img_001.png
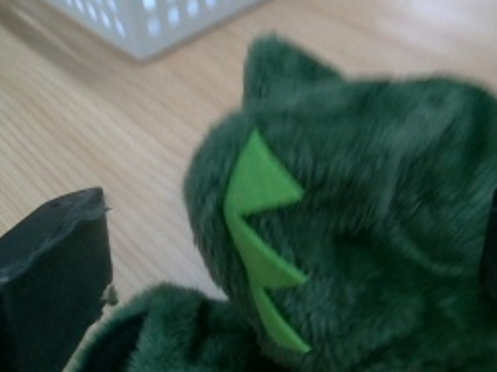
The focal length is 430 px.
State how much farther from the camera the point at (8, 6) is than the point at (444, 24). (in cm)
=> 4 cm
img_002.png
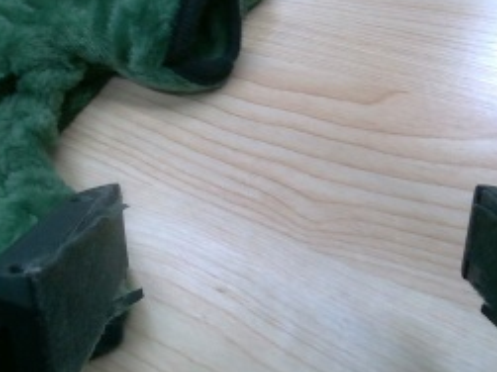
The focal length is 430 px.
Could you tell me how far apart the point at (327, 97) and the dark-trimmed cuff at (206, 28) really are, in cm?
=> 6 cm
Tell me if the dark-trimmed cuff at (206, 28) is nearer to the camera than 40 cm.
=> yes
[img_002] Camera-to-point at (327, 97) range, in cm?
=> 19 cm
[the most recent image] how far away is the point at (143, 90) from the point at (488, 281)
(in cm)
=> 17 cm
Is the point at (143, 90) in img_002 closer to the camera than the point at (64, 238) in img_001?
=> no
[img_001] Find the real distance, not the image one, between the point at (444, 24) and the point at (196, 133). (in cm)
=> 19 cm
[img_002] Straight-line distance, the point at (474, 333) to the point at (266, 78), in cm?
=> 13 cm
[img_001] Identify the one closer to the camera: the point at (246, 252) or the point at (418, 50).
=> the point at (246, 252)
